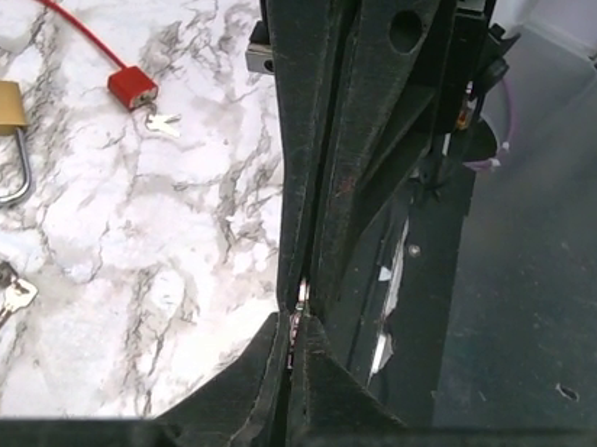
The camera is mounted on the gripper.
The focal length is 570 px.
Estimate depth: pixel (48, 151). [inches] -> Its depth is about 18.9 in.
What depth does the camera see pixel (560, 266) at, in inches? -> Roughly 23.5 in from the viewpoint.
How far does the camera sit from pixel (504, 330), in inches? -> The camera is 20.9 in from pixel (504, 330).
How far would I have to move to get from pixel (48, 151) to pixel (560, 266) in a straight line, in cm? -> I get 51.3 cm.
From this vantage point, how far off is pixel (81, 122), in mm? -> Looks like 505 mm.
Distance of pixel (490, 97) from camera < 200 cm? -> Yep.
